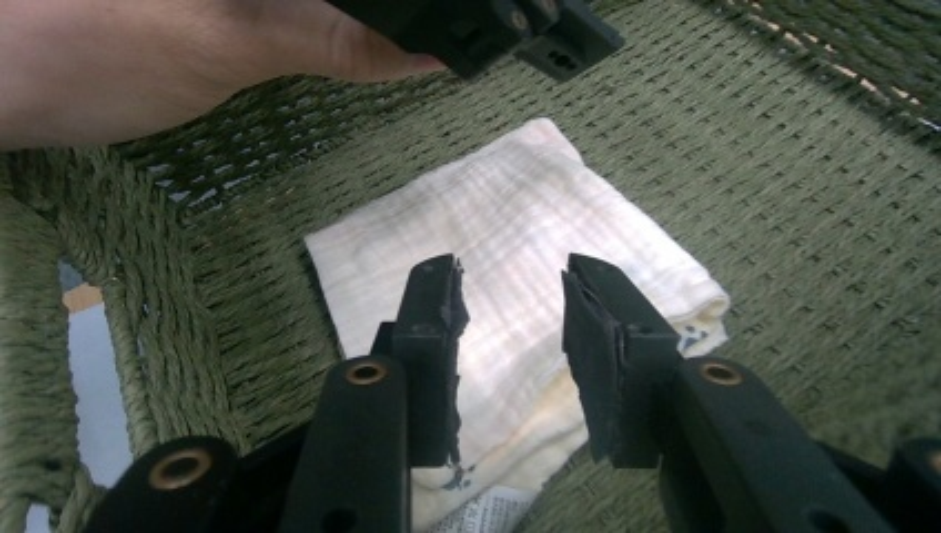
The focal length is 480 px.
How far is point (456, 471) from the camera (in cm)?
17.0
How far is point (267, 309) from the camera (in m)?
0.231
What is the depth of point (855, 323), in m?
0.205
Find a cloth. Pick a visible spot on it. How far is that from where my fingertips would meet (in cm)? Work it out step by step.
Where the fingertips would meet: at (507, 303), depth ≈ 11.2 cm
Cloth: at (511, 267), depth ≈ 19.9 cm
Ahead = object depth - fingertip depth = 19.9 - 11.2 = 8.7 cm
Right of the fingertips ≈ 0.9 cm
Down from the fingertips ≈ -0.8 cm
Total distance = √(ahead² + right² + down²) = √(8.7² + 0.9² + (-0.8)²) = 8.8 cm
